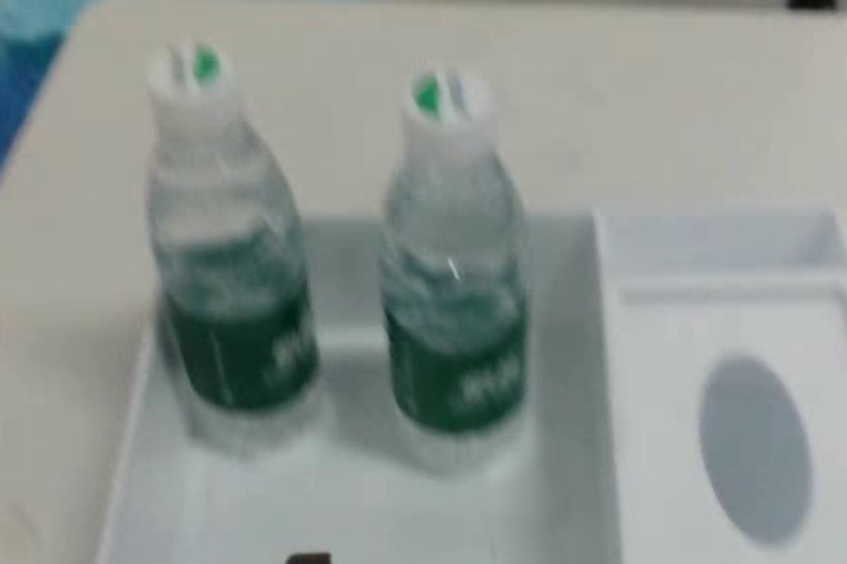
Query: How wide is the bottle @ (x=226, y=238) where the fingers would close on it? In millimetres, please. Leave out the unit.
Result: 57
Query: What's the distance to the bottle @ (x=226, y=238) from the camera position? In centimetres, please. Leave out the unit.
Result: 44.4
